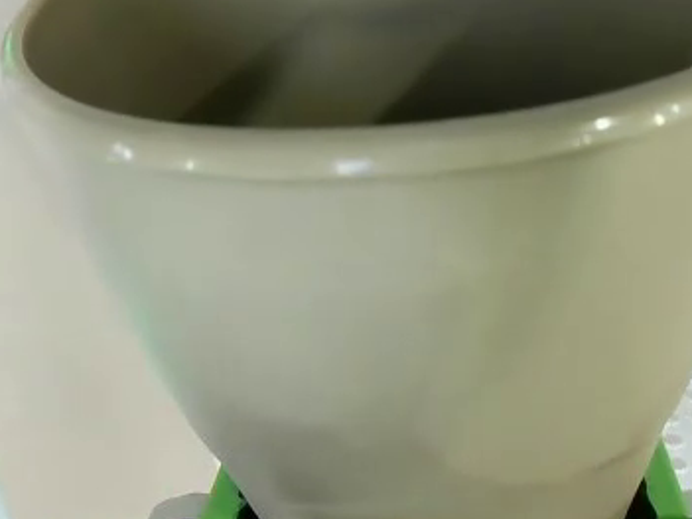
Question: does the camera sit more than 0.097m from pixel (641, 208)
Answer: nope

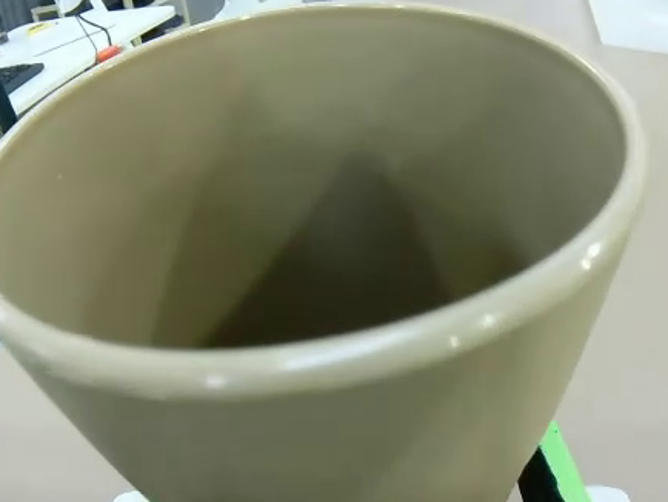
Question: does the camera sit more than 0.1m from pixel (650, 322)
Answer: yep

